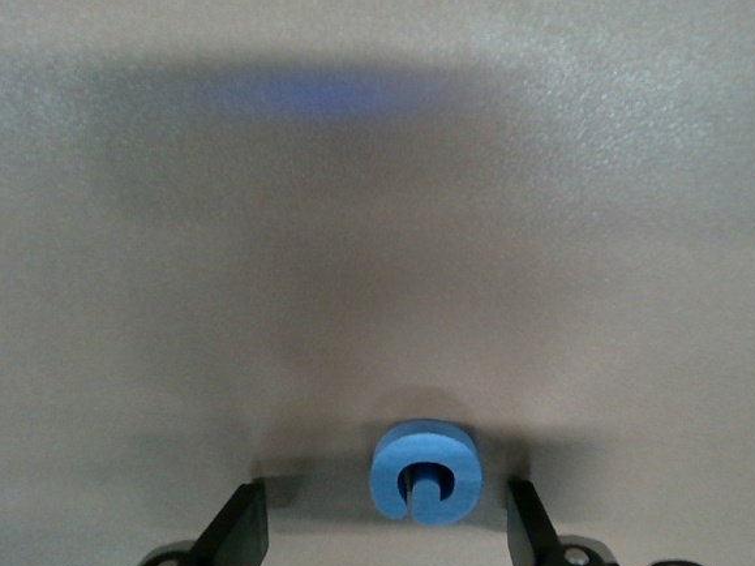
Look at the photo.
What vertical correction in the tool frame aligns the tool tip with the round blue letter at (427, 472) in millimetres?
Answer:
up by 19 mm
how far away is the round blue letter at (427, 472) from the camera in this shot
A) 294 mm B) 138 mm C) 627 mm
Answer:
B
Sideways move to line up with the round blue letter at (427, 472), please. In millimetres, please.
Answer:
right by 13 mm
